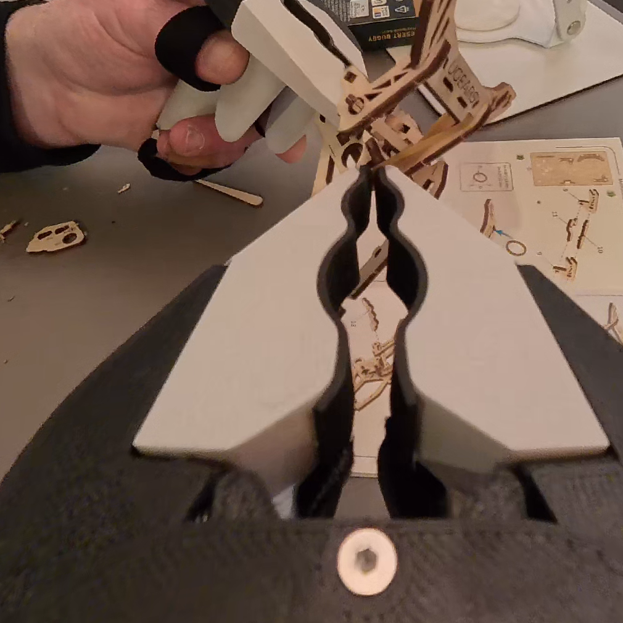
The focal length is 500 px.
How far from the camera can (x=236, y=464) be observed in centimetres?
6.9

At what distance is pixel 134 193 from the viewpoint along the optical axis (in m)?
0.323

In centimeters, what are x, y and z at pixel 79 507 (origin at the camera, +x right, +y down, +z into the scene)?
(-2.6, 2.1, 6.6)

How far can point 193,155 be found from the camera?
0.235m

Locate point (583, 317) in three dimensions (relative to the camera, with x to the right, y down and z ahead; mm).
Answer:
(46, 1, 81)

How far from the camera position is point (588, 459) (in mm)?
64

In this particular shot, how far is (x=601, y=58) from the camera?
30.2 centimetres

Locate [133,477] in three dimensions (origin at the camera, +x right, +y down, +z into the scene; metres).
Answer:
(-0.021, 0.019, 0.068)

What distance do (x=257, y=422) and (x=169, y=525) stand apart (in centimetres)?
1.5

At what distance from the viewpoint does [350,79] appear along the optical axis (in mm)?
151

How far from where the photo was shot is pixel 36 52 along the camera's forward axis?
9.59 inches

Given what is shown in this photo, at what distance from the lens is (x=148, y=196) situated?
0.320 meters

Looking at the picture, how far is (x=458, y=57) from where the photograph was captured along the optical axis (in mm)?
133
